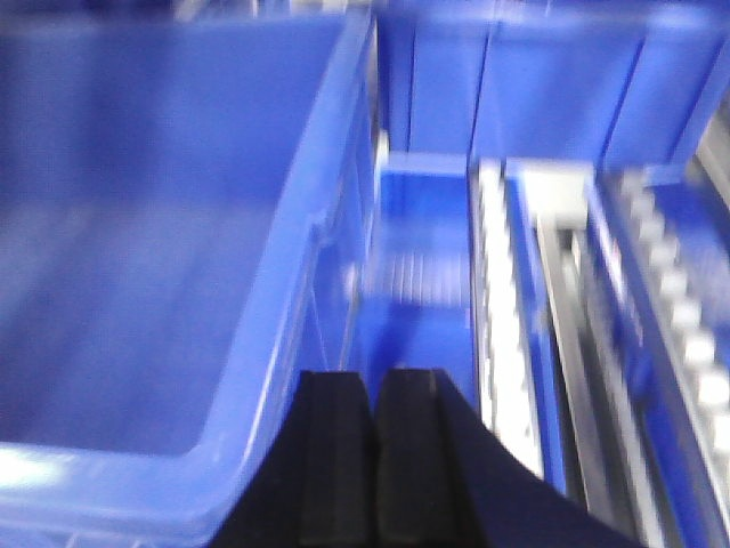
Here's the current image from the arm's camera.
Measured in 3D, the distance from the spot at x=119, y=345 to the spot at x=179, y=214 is 13.6 centimeters.
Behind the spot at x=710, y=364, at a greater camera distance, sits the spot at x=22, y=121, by 6.9 centimeters.
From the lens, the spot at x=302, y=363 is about 23.1 centimeters away.
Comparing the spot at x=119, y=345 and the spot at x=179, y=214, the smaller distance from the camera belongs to the spot at x=119, y=345.
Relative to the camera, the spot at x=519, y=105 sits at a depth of 55.0 centimeters.
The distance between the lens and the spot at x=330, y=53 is 41.7 centimeters.
